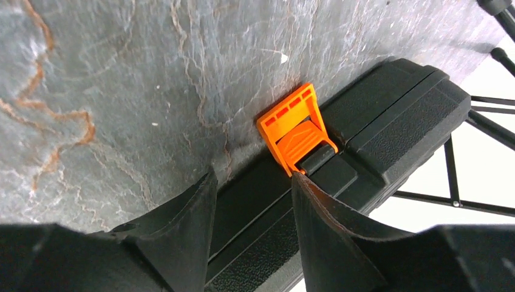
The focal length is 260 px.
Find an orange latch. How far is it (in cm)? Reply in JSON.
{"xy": [299, 135], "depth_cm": 16.0}
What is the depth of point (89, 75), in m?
0.076
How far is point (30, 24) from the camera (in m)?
0.060
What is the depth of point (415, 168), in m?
0.180
